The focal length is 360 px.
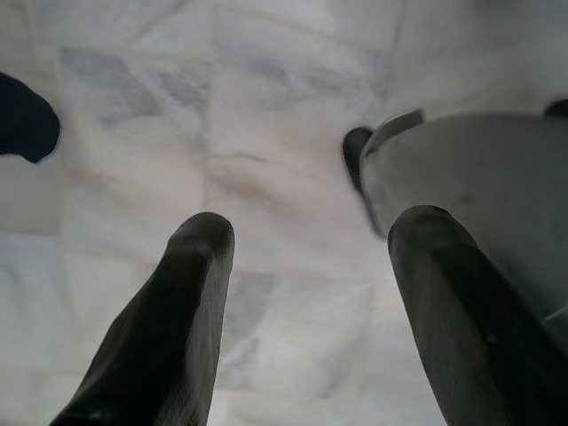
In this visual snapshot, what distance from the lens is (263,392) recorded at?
68.9cm

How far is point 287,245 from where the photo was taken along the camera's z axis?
2.025ft

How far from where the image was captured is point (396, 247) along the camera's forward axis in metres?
0.102

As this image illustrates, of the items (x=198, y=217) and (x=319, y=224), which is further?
(x=319, y=224)

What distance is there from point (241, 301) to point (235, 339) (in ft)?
0.267

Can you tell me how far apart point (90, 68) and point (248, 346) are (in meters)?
0.559

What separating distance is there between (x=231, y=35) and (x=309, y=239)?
1.154ft

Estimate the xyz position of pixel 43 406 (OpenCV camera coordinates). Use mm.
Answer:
(-551, 428, 799)

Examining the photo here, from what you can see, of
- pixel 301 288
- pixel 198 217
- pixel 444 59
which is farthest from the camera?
pixel 301 288

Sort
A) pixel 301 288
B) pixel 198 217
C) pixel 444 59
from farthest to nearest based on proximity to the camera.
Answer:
pixel 301 288, pixel 444 59, pixel 198 217

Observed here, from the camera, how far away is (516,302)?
6.2 centimetres

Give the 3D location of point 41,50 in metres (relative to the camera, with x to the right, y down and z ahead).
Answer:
(-0.407, -0.276, 0.583)

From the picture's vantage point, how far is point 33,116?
554mm

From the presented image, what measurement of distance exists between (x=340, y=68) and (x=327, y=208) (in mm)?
221

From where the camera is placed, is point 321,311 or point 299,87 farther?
point 321,311

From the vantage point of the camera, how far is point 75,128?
1.989 feet

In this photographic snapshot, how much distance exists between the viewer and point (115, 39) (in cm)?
56.9

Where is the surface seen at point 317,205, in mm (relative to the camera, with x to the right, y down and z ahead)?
(51, -18, 598)

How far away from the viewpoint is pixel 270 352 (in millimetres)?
670

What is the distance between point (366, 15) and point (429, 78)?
0.448 ft

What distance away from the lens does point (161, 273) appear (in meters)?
0.070

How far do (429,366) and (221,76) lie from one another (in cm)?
56.3

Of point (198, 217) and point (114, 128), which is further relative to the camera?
point (114, 128)
